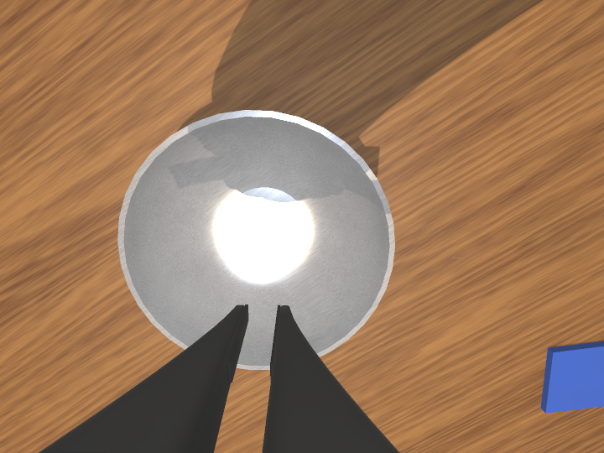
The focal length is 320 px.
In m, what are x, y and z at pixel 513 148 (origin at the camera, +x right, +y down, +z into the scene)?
(0.139, -0.051, 0.213)

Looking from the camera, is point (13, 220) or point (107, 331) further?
point (107, 331)

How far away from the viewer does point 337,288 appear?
0.698 feet

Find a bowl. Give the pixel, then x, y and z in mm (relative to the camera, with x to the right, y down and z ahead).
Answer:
(256,232), at (-31, 4, 218)

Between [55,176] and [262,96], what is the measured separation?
142mm

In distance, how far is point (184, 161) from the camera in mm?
181

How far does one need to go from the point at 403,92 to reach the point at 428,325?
0.554ft

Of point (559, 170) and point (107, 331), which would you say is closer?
point (559, 170)

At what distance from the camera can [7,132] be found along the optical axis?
0.199 metres

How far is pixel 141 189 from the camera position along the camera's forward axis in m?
0.167

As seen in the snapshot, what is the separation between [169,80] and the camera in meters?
0.194

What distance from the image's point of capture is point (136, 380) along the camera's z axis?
252mm

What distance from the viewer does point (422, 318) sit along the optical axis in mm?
246

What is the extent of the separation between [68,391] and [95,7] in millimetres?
269

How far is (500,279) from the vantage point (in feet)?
0.786

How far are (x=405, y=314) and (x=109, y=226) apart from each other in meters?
0.220

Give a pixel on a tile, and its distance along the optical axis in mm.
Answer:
(574,377), 260 mm

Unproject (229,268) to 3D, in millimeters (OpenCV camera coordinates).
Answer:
(-50, 29, 224)
